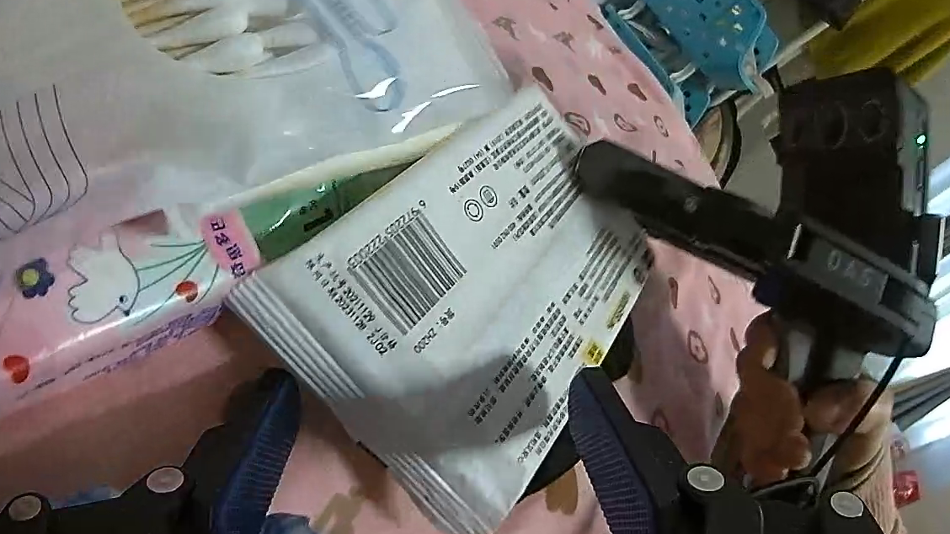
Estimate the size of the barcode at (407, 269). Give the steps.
Real size ≈ 1.9 cm
Edges: (384, 240), (435, 305)
Size in the image = √((435 − 384)² + (305 − 240)²) = 83 px
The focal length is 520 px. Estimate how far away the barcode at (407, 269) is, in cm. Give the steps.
Depth = focal length × real size / size in the image = 520 × 1.9 / 83 = 11.9 cm
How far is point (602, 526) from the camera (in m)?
0.163
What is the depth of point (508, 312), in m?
0.128
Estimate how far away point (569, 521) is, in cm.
15.5
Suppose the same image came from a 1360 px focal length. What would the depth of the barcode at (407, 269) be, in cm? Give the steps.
Depth = focal length × real size / size in the image = 1360 × 1.9 / 83 = 31.1 cm
